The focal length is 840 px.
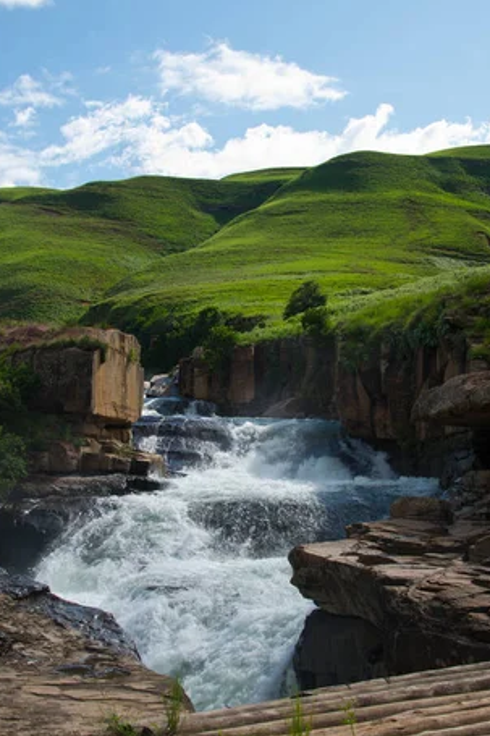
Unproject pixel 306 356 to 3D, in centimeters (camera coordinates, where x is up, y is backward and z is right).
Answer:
(49, -3633, 266)

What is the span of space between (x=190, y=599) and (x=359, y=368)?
14.8 meters

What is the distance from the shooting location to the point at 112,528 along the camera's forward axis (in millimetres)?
19100

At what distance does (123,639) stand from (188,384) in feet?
97.6

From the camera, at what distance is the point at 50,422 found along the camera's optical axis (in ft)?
77.2

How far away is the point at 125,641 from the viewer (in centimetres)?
1043

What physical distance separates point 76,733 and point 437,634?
4.12 meters

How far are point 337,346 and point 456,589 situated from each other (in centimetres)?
2250

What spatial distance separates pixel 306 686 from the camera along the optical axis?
11512 millimetres

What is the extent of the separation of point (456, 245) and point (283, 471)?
53393mm

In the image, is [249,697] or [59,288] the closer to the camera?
[249,697]

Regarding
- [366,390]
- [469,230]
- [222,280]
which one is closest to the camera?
[366,390]

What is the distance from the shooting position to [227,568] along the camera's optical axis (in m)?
16.5

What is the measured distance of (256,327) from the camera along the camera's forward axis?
144ft

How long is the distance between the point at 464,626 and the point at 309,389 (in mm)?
27166

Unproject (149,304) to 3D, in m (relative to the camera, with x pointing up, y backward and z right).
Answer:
(4.43, -58.90, -6.70)

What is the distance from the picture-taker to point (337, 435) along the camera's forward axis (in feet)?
92.0

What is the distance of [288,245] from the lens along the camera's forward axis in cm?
8011

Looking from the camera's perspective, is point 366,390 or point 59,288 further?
point 59,288

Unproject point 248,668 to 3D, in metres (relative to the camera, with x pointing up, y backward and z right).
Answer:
(-4.41, -12.24, 0.05)

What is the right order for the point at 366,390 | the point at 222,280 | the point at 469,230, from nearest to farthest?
the point at 366,390
the point at 222,280
the point at 469,230

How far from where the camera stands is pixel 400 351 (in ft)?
86.5

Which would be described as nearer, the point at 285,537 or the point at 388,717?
the point at 388,717
